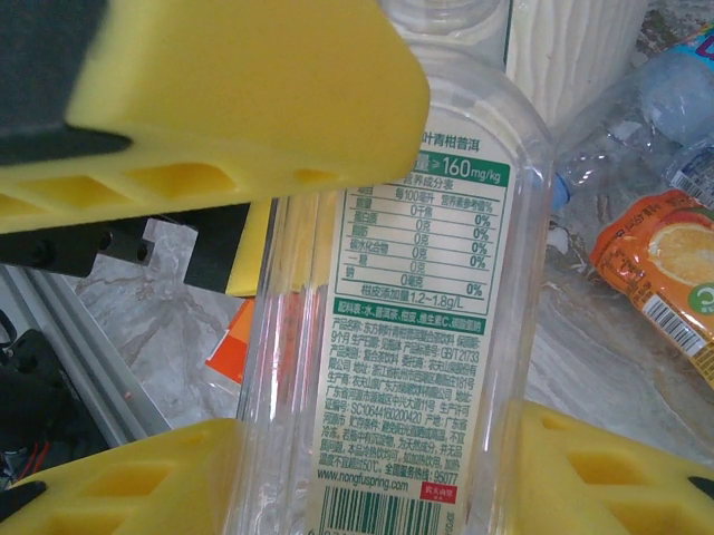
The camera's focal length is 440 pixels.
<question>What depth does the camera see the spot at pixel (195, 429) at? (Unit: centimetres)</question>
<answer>~8.2 centimeters</answer>
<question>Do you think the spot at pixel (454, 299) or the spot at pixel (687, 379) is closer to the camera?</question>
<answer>the spot at pixel (454, 299)</answer>
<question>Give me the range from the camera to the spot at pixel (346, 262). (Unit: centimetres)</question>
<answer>~7.4 centimeters</answer>
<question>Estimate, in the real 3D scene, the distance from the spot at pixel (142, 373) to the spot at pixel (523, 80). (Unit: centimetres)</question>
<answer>~37.5 centimeters</answer>
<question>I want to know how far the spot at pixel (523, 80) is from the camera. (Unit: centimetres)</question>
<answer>~26.5 centimeters</answer>
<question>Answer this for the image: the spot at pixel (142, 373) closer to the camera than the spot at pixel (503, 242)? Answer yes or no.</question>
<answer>no</answer>
